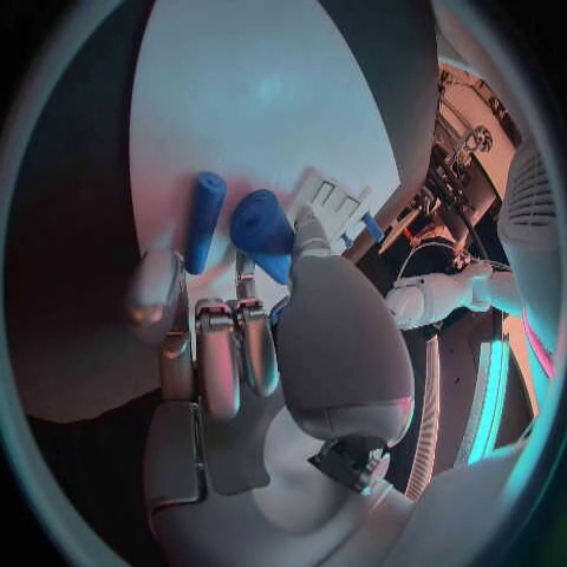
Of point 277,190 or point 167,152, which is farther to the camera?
point 277,190

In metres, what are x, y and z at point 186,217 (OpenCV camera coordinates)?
(-0.051, -0.029, 0.076)

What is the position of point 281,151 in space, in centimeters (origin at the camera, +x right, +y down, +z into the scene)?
(0.1, -6.2, 8.2)

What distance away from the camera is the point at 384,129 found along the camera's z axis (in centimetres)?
10.8

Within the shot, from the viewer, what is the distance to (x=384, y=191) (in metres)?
0.235

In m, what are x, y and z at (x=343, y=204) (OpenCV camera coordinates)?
(0.058, -0.058, 0.132)

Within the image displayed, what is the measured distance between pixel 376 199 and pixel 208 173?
27.2 cm

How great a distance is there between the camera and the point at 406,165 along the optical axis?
8.14 inches

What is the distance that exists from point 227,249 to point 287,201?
0.056 m

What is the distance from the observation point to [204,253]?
9.0cm

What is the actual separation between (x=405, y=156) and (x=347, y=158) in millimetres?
172

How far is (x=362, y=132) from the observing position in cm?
10.0

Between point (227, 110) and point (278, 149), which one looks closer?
point (227, 110)

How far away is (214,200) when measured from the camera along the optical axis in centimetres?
6.7

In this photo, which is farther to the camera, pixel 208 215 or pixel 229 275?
pixel 229 275

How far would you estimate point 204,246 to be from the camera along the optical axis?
3.39 inches

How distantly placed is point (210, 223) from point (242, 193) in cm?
2.7

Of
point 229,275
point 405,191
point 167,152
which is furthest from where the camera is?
point 405,191

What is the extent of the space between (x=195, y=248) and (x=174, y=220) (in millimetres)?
18

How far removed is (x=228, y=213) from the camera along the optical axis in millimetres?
94

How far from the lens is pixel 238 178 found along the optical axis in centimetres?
8.0

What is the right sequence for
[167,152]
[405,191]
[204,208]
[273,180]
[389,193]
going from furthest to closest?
[405,191] → [389,193] → [273,180] → [204,208] → [167,152]

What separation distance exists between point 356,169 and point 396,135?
0.072 meters
